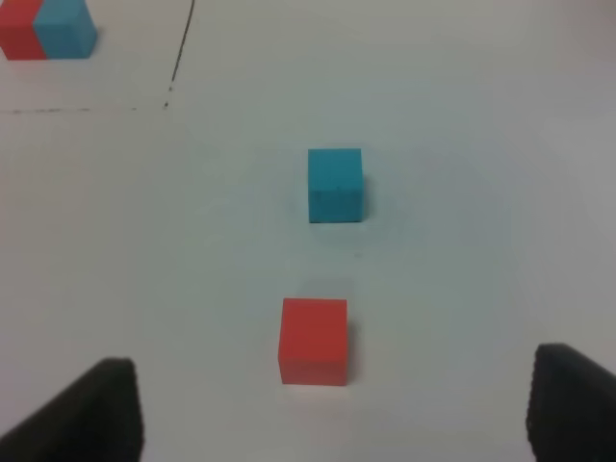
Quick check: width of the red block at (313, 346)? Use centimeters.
About 3.8 centimeters
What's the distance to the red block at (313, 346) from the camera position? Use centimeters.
About 32.3 centimeters
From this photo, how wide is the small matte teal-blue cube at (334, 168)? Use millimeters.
About 37 millimeters
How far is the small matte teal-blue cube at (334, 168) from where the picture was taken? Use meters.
About 0.403 meters
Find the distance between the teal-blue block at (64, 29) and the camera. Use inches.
About 20.4 inches
